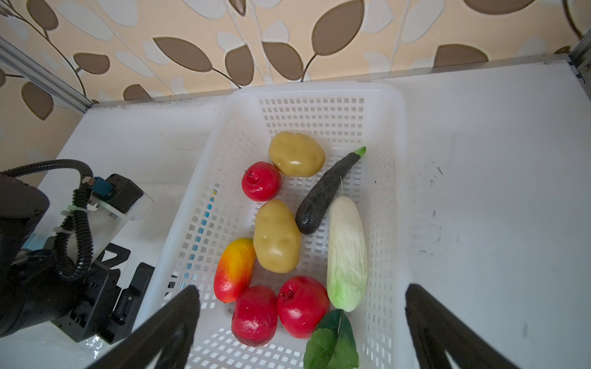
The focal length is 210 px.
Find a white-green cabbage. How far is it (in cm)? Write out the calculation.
Location: (347, 251)
Opposite edges: (328, 253), (367, 254)
Size in the image = √((367 - 328)² + (254 - 253)²) = 39 px
Real size ≈ 4.5 cm
Distance from the camera = focal length · real size / size in the image = 210 · 4.5 / 39 = 24.2 cm
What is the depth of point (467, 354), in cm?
6.1
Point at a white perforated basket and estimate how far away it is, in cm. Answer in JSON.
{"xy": [351, 114], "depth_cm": 31.5}
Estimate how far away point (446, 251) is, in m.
0.272
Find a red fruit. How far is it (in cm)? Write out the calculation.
Location: (302, 301)
Opposite edges: (280, 290), (321, 319)
Size in the image = √((321 - 280)² + (319 - 290)²) = 50 px
Real size ≈ 5.4 cm
Distance from the camera = focal length · real size / size in the image = 210 · 5.4 / 50 = 22.7 cm
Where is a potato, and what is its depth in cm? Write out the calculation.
Location: (296, 154)
Opposite edges: (268, 151), (325, 158)
Size in the image = √((325 - 268)² + (158 - 151)²) = 57 px
Real size ≈ 9.1 cm
Distance from the camera = focal length · real size / size in the image = 210 · 9.1 / 57 = 33.5 cm
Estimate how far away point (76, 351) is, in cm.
32.1
